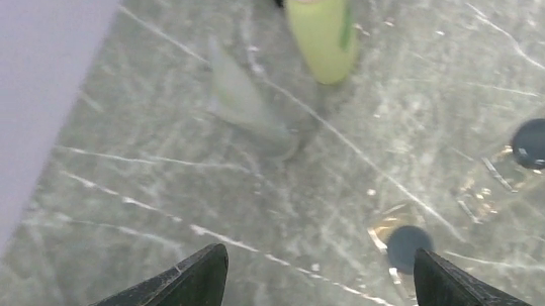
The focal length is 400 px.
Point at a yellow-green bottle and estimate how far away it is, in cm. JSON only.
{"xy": [320, 18], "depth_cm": 40.1}
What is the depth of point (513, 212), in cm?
44.2
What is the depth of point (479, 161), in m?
0.459
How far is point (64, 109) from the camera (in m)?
0.596
